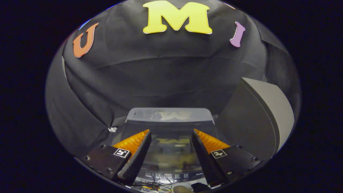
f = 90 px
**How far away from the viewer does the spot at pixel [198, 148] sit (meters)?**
0.104 m

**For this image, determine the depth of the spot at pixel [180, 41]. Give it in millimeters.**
340 mm

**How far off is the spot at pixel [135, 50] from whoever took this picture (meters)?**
0.344 m

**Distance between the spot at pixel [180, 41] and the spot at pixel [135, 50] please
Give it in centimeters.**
22.6 cm

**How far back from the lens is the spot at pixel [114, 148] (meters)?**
0.067 m

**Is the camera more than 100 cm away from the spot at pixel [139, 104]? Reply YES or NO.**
NO

